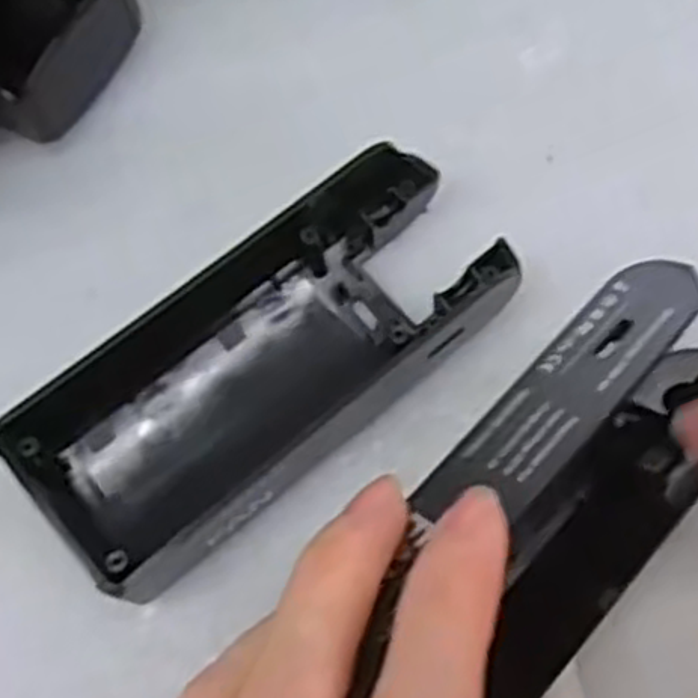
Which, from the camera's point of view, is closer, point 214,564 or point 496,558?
point 496,558

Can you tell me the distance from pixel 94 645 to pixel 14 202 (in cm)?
11.0

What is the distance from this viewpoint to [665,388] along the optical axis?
22.6 cm

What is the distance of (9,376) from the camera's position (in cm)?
25.3

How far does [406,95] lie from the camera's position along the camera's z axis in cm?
26.6

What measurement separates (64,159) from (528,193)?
4.54 inches

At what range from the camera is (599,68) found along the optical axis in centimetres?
26.5

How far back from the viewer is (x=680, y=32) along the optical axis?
10.47 inches

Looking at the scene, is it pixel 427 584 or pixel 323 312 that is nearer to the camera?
pixel 427 584

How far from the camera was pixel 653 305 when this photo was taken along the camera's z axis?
200 millimetres

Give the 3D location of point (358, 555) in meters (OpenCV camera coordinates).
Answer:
(0.002, 0.035, 0.178)

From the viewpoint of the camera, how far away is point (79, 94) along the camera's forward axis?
0.847 ft

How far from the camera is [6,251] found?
0.866 ft

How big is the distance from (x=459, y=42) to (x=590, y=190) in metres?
0.05

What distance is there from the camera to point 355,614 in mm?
171

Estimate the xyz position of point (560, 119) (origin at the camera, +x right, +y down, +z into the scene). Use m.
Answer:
(0.054, -0.059, 0.262)

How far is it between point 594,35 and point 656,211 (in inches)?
2.10

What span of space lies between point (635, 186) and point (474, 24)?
0.203 feet

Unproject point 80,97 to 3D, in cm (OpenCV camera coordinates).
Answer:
(-6.3, -6.0, 25.9)
